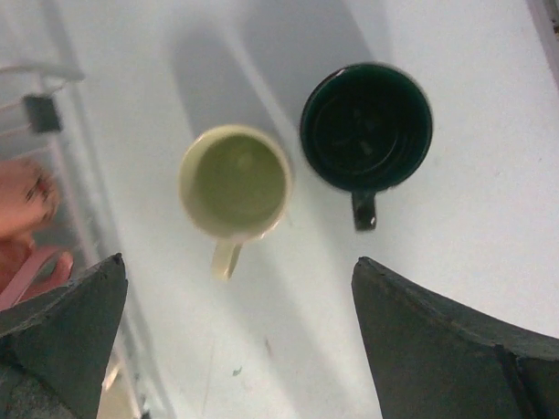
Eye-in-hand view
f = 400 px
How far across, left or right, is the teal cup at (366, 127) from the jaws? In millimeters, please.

Right 110 millimeters

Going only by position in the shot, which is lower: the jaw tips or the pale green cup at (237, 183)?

The jaw tips

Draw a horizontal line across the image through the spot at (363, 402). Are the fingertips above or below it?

Above

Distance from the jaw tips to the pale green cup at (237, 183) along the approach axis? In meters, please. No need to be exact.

Around 0.18 meters

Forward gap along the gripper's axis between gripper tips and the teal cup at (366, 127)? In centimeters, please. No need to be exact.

Around 20 centimeters

